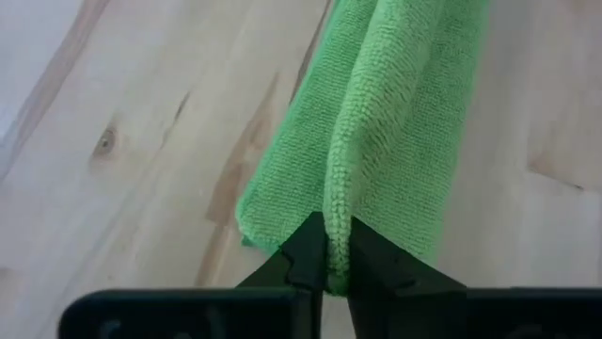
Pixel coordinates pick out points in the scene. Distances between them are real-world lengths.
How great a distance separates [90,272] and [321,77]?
0.462ft

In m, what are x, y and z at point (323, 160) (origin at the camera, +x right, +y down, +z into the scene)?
(0.009, -0.005, 0.141)

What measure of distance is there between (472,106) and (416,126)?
42 mm

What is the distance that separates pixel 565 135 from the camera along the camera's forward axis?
171mm

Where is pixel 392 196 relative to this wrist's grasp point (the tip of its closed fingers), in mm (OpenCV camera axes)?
(33, -7, 37)

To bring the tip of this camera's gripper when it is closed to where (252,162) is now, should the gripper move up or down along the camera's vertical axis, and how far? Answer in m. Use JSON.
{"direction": "up", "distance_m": 0.024}

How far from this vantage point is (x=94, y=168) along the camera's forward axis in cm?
14.8

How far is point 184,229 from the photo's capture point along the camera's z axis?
0.471ft

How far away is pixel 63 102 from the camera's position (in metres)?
0.15

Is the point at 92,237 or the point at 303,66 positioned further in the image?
the point at 303,66

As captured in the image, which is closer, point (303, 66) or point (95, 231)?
point (95, 231)

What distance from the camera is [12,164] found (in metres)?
0.14

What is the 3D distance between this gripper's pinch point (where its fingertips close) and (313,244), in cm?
3.2

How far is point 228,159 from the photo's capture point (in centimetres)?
15.3

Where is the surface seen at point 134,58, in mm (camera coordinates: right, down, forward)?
(-92, -61, 163)

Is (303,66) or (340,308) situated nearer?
(340,308)

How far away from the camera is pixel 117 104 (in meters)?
0.16

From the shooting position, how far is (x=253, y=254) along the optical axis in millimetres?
143

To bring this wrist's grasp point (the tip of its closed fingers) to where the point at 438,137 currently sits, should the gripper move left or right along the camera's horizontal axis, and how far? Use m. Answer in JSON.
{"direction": "right", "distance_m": 0.060}

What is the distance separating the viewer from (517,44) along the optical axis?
184mm

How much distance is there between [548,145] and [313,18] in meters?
0.15

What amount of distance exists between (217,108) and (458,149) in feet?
0.42

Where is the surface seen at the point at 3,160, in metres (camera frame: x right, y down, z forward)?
(-0.145, -0.006, 0.145)

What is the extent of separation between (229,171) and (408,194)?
0.09 meters

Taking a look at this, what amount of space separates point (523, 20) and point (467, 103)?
78 mm
